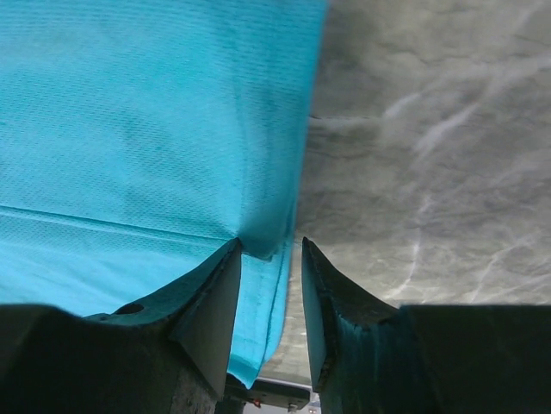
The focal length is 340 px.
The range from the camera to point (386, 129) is 10.4 centimetres.
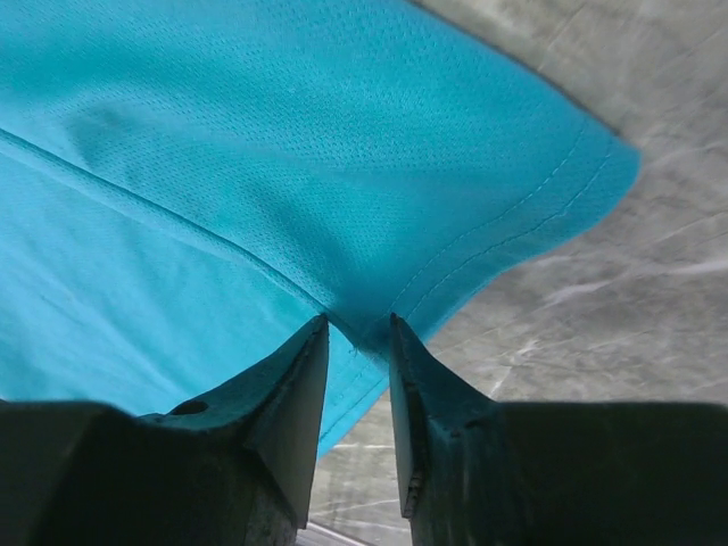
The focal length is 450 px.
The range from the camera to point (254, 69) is 11.6 centimetres.
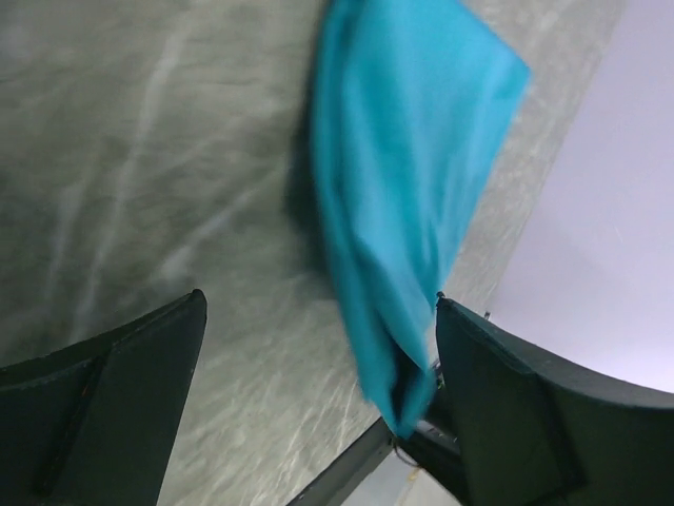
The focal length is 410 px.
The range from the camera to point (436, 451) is 17.4 centimetres.
